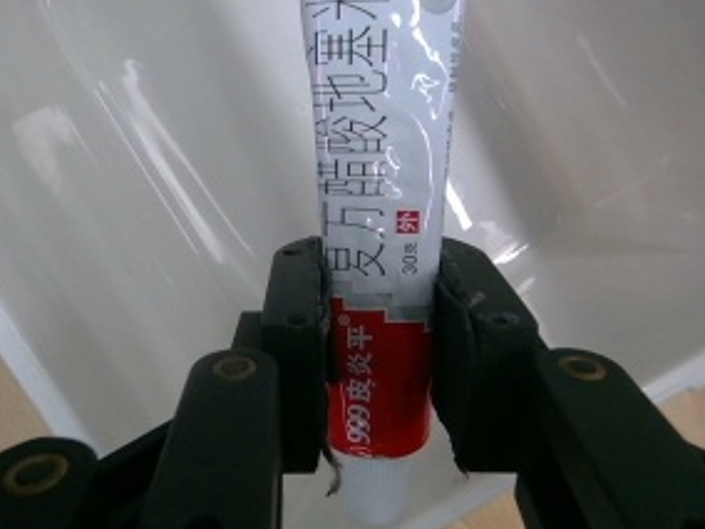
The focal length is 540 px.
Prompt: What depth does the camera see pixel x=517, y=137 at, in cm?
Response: 23.7 cm

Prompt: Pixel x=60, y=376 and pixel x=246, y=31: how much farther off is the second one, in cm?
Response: 10.2 cm

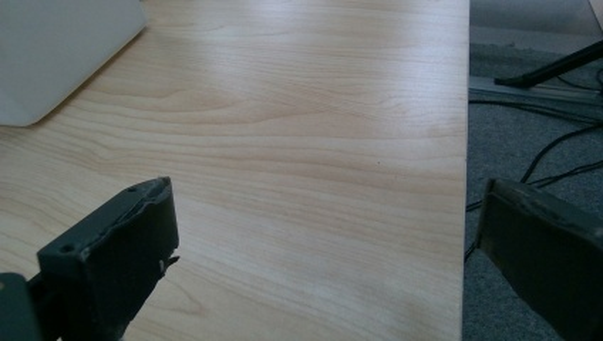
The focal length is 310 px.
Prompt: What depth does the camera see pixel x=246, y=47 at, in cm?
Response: 26.6 cm

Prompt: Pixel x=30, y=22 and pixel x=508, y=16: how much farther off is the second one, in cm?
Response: 90.1 cm

